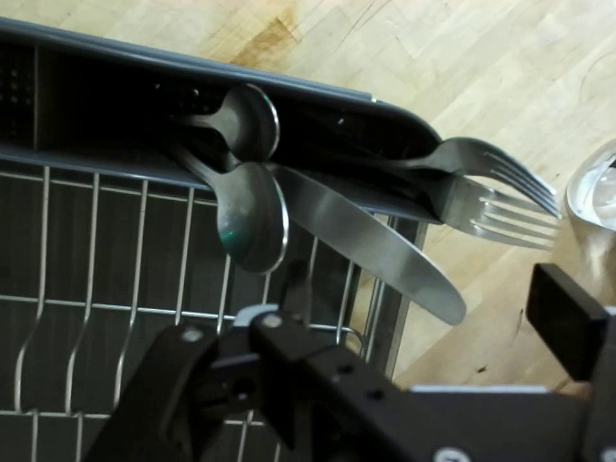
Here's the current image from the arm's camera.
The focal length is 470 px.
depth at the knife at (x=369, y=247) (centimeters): 18.4
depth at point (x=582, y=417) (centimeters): 8.3
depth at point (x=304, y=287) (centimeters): 14.0
